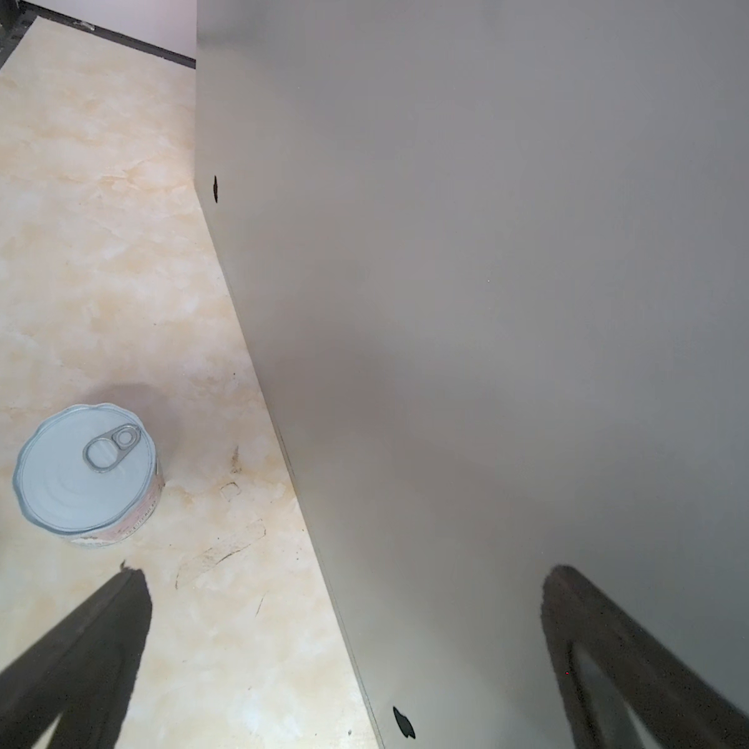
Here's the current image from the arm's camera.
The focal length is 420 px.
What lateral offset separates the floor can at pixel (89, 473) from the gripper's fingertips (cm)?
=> 14.7 centimetres left.
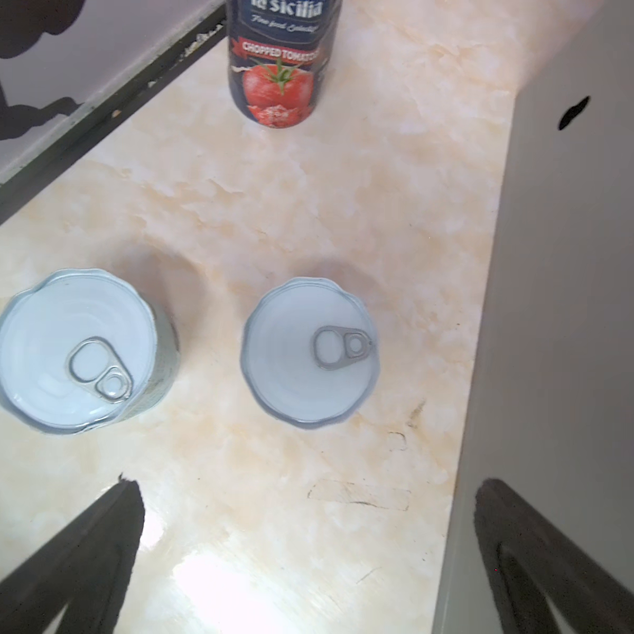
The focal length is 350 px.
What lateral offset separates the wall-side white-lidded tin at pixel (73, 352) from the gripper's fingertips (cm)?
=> 10.8 centimetres left.
